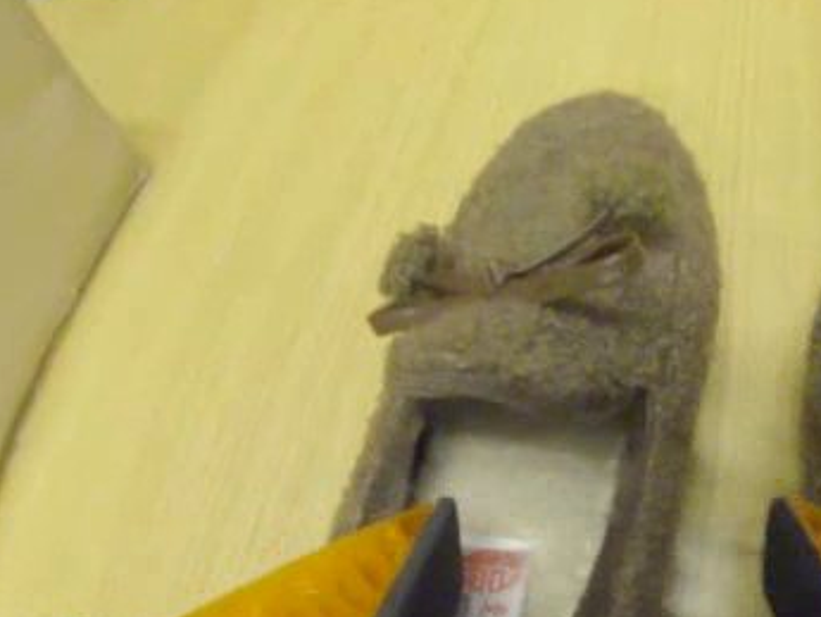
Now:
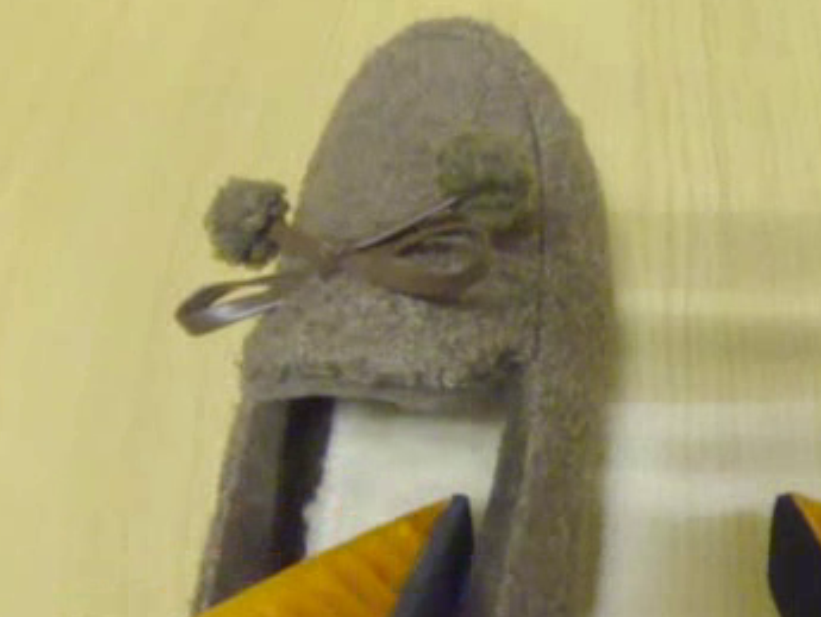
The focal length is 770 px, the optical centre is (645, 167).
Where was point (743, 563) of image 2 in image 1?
out of view
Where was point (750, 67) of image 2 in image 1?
out of view
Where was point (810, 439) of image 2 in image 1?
out of view
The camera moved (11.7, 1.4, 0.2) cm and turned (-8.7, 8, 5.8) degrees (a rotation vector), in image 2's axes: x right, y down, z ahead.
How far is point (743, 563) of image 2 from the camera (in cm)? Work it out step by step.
In image 1: out of view, so can't triangulate
Depth by eye ≈ 16.2 cm
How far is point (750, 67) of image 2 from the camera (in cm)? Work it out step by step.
In image 1: out of view, so can't triangulate
Depth by eye ≈ 26.7 cm
